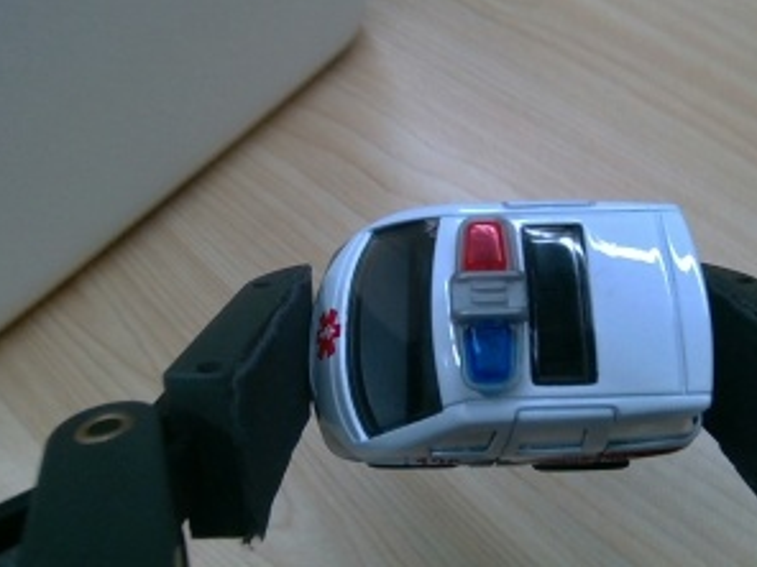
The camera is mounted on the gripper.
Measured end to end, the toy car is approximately 59mm.
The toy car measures 39mm across.
